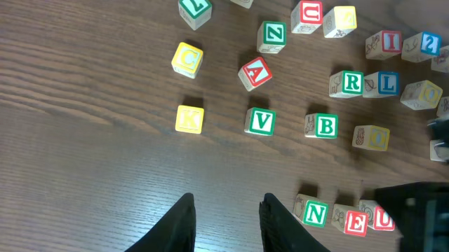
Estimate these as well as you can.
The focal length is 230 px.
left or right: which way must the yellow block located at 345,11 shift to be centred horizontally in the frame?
left
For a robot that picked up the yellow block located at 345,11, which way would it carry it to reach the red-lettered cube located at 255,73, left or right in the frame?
left
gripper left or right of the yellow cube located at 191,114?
right
